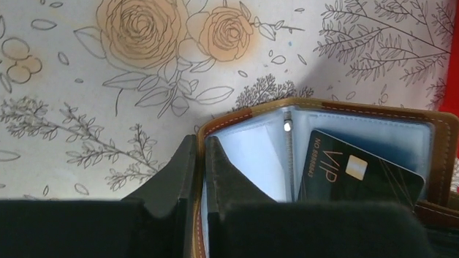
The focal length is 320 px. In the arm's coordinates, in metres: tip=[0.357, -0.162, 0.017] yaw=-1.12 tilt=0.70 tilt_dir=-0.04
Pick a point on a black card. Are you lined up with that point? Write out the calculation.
Black card: at (348, 174)
Spot straight below the gripper: (193, 133)
Offset right in the image ≈ 0.070 m
Offset up in the image ≈ -0.020 m
Image right, in the arm's axes = (cos(yaw), sin(yaw)) = (cos(-1.12), sin(-1.12)) = (0.436, -0.900)
Image up, in the arm's axes = (-sin(yaw), cos(yaw)) = (0.900, 0.436)
Move = offset right × image right + offset up × image up = 0.070 × (0.436, -0.900) + (-0.020) × (0.900, 0.436) = (0.013, -0.072) m
New position = tip + move = (0.357, -0.162) + (0.013, -0.072) = (0.370, -0.234) m
Length of the move = √(0.013² + (-0.072)²) = 0.073 m
Lined up (within 0.02 m)? 0.073 ≥ 0.02, so no
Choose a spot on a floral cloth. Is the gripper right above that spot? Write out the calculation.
Floral cloth: at (90, 35)
Spot straight below the gripper: (193, 133)
Offset right in the image ≈ -0.046 m
Offset up in the image ≈ 0.050 m
Image right, in the arm's axes = (cos(yaw), sin(yaw)) = (cos(-1.12), sin(-1.12)) = (0.436, -0.900)
Image up, in the arm's axes = (-sin(yaw), cos(yaw)) = (0.900, 0.436)
Move = offset right × image right + offset up × image up = -0.046 × (0.436, -0.900) + 0.050 × (0.900, 0.436) = (0.025, 0.063) m
New position = tip + move = (0.357, -0.162) + (0.025, 0.063) = (0.382, -0.099) m
Length of the move = √(0.025² + 0.063²) = 0.068 m
Lined up (within 0.02 m)? 0.068 ≥ 0.02, so no
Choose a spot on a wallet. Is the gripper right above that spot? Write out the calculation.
Wallet: at (253, 142)
Spot straight below the gripper: (193, 133)
Offset right in the image ≈ 0.034 m
Offset up in the image ≈ -0.010 m
Image right, in the arm's axes = (cos(yaw), sin(yaw)) = (cos(-1.12), sin(-1.12)) = (0.436, -0.900)
Image up, in the arm's axes = (-sin(yaw), cos(yaw)) = (0.900, 0.436)
Move = offset right × image right + offset up × image up = 0.034 × (0.436, -0.900) + (-0.010) × (0.900, 0.436) = (0.006, -0.035) m
New position = tip + move = (0.357, -0.162) + (0.006, -0.035) = (0.363, -0.197) m
Length of the move = √(0.006² + (-0.035)²) = 0.036 m
Lined up (within 0.02 m)? 0.036 ≥ 0.02, so no
